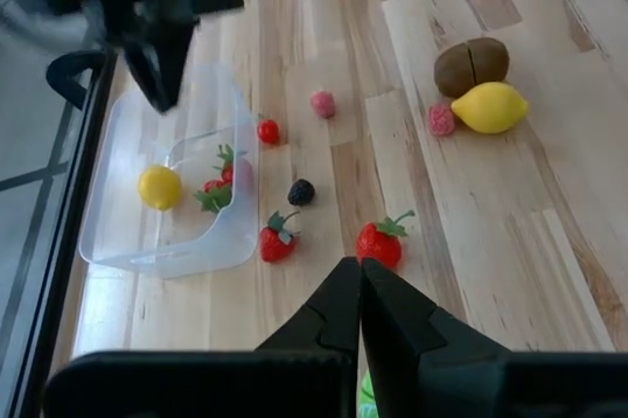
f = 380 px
In the camera's view, should the gripper head left or right to get from the kiwi to the black blackberry? -> left
If you average the pixel positions of the strawberry at pixel <277, 238> and the kiwi, is the result to the left or right of the kiwi? -> left
From the wrist camera's view, which side of the strawberry at pixel <277, 238> faces toward the gripper: right or left? -> right
